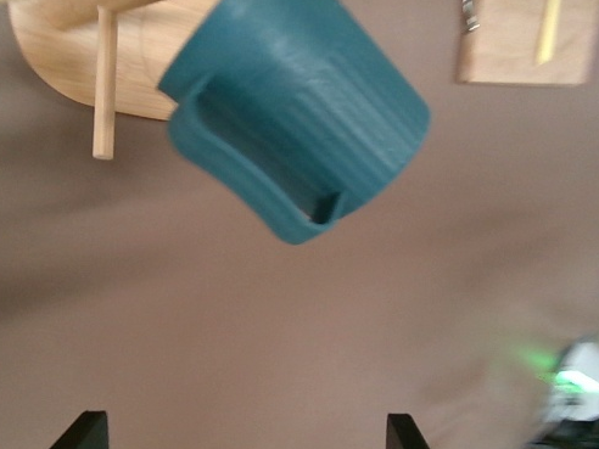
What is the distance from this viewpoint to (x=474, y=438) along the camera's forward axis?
1.013m

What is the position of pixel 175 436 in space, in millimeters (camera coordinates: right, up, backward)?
(-140, -240, -518)

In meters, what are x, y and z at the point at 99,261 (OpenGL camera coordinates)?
(-0.181, -0.033, -0.416)

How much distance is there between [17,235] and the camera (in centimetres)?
36.9

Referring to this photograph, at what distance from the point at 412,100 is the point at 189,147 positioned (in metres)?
0.098

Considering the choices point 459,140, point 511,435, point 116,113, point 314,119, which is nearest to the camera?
point 314,119

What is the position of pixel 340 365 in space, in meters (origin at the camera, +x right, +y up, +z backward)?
(0.057, -0.201, -0.665)

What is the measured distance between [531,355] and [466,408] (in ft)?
0.783

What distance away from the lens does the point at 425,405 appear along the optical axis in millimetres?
844

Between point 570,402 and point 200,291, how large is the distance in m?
1.135

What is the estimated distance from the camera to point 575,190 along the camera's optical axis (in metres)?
0.980

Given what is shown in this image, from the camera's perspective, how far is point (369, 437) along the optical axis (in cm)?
76.1

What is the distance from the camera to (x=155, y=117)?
1.346 feet

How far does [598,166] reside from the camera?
101.4 cm

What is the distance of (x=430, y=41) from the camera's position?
0.602 metres

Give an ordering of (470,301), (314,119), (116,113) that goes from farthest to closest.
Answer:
(470,301), (116,113), (314,119)

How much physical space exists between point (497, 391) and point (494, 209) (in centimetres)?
45.2

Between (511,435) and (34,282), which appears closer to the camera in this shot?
(34,282)

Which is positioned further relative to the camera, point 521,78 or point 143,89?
point 521,78

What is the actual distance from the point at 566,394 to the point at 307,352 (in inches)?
36.35

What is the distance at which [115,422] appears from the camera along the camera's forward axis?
46.7 cm

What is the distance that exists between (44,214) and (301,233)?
27.9cm

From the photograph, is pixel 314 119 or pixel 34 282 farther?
pixel 34 282
